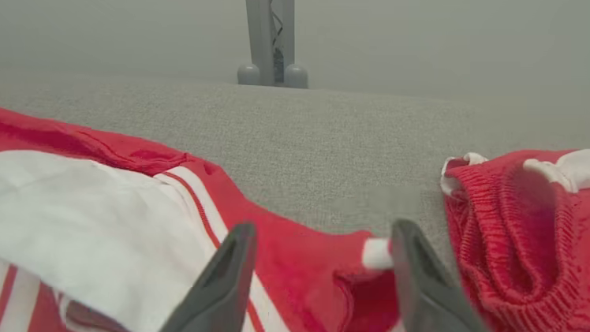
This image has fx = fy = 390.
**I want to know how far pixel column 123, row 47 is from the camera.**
Its depth is about 0.635 meters.

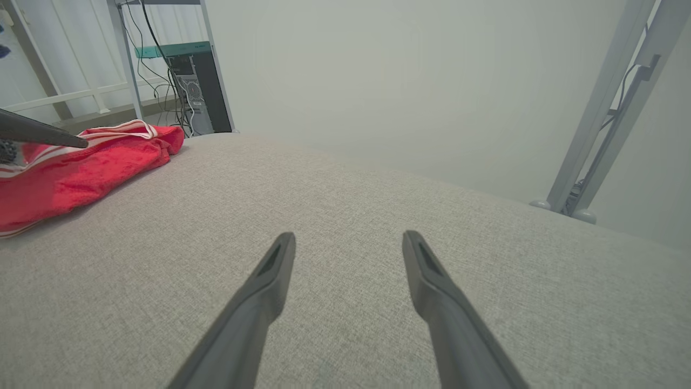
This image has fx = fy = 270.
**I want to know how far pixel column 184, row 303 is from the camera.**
Its depth is about 0.169 meters.

